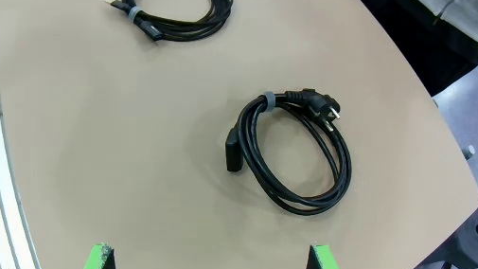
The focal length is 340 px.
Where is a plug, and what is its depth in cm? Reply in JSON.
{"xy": [231, 147], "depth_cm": 35.0}
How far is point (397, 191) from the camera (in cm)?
39.2
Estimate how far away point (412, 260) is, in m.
0.362
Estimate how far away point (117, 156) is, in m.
0.363
